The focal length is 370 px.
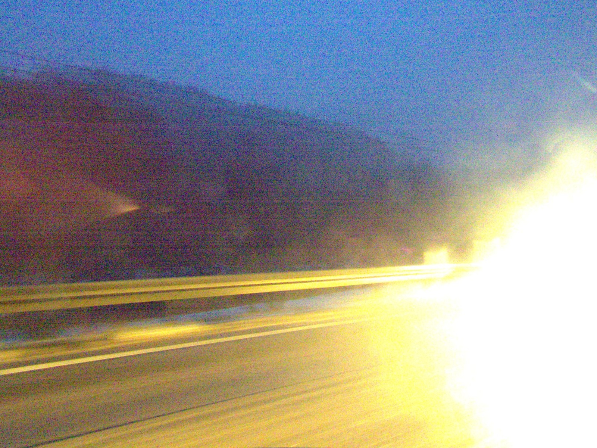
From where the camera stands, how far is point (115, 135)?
2123 cm

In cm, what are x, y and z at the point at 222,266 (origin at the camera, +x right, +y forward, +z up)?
(-115, 558, -63)

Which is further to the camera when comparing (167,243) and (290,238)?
(290,238)

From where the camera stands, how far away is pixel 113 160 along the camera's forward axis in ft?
68.3

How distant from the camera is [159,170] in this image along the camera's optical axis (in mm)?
33129

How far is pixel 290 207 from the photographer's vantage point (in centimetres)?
4697

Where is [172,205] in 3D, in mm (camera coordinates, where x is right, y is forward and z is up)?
(-13305, 38620, 1863)

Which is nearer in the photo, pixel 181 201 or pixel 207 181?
pixel 181 201

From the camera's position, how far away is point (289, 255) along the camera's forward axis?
45.0 m

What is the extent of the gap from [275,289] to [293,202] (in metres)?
41.5

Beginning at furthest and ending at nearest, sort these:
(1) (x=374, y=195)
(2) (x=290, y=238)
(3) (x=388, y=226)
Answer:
(1) (x=374, y=195) > (3) (x=388, y=226) > (2) (x=290, y=238)

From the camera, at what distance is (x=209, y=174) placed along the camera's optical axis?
6253 centimetres

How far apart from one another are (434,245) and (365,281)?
5995 cm

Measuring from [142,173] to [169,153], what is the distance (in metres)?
8.42

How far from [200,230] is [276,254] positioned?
8.12 m

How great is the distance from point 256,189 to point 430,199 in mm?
32195

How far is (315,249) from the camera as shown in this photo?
48593 mm

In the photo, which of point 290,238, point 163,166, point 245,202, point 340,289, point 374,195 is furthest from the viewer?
point 374,195

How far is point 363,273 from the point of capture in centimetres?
714

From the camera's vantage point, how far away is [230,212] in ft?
118

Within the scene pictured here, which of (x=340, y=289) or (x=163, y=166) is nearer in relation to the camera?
(x=340, y=289)

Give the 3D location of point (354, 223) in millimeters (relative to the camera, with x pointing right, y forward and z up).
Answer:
(8383, 55390, 9)

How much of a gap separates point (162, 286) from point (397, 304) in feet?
15.1
